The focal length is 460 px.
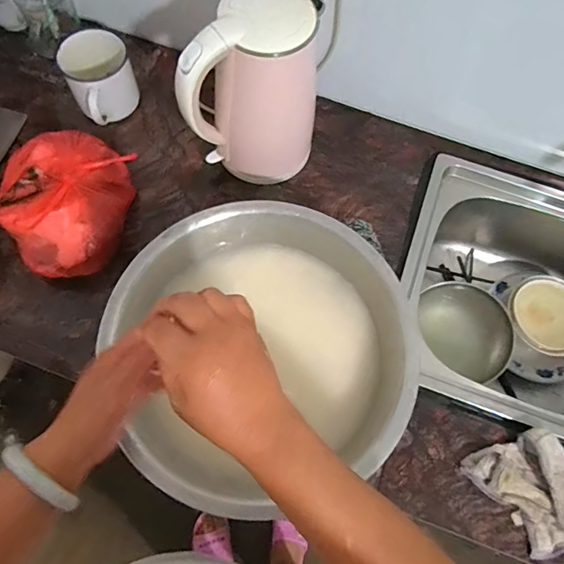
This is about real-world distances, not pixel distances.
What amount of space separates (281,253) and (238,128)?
0.598ft

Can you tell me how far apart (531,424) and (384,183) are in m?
0.40

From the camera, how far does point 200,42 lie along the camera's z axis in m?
0.51

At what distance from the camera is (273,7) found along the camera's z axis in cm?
52.3

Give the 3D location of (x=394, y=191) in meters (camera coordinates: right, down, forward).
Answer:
(0.178, -0.143, 0.728)

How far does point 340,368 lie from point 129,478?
2.971 ft

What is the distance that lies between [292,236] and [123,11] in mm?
509

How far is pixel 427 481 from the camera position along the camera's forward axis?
586mm

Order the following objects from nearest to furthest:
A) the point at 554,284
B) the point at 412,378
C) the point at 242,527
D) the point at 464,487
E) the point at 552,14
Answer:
the point at 412,378 < the point at 464,487 < the point at 552,14 < the point at 554,284 < the point at 242,527

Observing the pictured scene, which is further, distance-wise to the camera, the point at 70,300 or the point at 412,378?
the point at 70,300

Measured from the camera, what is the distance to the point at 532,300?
805 mm

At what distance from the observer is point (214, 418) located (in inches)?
12.72

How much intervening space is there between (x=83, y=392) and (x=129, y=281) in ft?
0.57

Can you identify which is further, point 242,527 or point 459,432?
point 242,527

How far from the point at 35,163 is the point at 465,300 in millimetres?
683

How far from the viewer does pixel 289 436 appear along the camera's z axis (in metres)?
0.33

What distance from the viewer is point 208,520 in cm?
122.4

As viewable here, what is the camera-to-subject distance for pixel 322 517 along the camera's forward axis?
12.44 inches

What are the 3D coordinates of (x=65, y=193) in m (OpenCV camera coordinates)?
(-0.283, -0.115, 0.599)

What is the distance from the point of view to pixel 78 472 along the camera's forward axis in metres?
0.39

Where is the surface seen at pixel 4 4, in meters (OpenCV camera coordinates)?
(-0.444, -0.444, 0.734)

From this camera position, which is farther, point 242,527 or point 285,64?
point 242,527

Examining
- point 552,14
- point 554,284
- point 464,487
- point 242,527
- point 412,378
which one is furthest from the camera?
point 242,527
